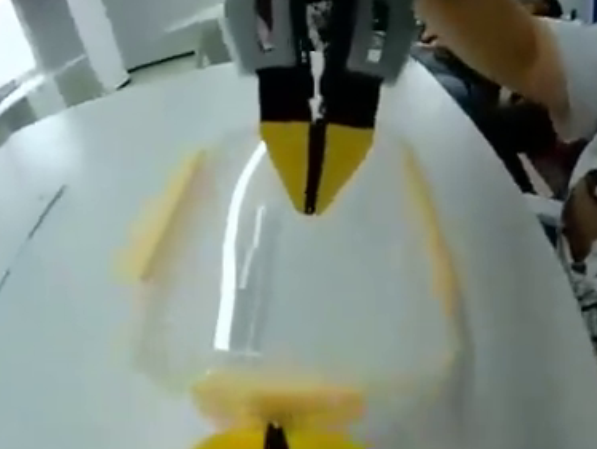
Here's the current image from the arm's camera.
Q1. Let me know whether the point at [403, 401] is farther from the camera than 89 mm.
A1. Yep.

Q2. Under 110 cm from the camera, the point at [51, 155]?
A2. Yep.

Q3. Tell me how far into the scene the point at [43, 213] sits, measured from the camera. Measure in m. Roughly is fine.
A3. About 0.36 m.

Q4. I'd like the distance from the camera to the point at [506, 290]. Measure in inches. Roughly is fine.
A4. Around 8 in.

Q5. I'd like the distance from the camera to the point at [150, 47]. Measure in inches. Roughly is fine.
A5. Its depth is about 160 in.

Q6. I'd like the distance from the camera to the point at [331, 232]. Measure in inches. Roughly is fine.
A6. That's 10 in.

